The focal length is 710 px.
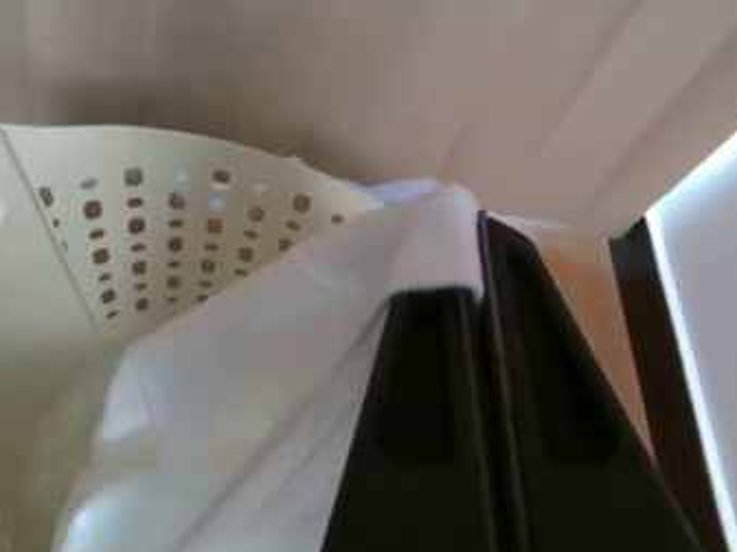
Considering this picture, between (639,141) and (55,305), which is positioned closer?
(55,305)

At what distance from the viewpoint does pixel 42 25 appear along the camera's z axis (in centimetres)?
71.6

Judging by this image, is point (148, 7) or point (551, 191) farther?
point (551, 191)

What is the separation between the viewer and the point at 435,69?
0.781m

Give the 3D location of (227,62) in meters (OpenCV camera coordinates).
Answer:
(-0.149, -0.228, 0.766)

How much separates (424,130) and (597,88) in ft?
0.690

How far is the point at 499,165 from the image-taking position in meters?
0.930

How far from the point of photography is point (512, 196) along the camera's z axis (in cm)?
98.7

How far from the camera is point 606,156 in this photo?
2.943 ft

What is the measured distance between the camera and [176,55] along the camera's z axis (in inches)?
30.50

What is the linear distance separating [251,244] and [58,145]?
0.200 metres

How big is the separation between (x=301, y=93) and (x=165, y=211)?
0.811ft

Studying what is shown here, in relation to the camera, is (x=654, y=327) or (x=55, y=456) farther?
(x=654, y=327)

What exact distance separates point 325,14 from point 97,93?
285mm

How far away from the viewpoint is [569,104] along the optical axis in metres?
0.821

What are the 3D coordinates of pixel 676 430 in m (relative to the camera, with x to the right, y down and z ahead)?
(0.396, 0.198, 0.887)

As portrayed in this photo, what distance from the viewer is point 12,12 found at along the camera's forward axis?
2.357ft

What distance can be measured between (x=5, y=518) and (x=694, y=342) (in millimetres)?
774

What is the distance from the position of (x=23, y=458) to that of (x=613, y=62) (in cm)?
71.2

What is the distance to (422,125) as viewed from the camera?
0.865 metres

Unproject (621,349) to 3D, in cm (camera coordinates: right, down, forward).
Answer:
(35.9, 10.4, 98.6)
